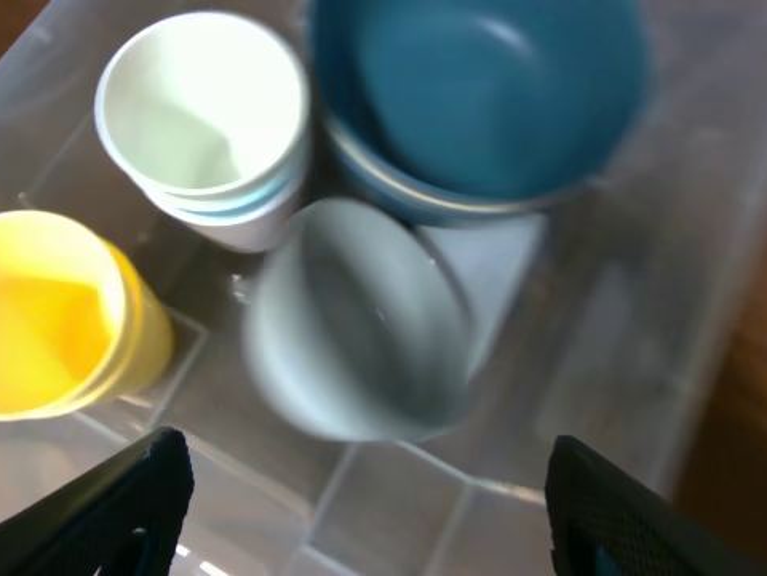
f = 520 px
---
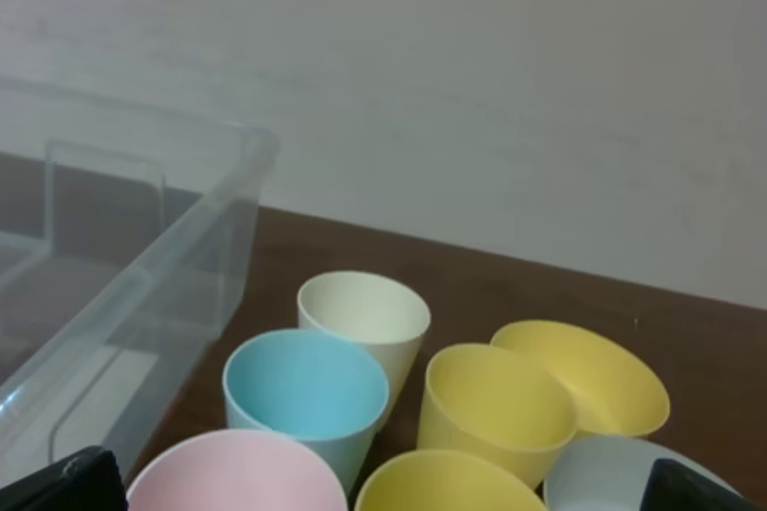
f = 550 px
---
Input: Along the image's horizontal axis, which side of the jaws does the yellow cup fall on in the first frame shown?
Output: left
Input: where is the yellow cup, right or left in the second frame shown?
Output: right
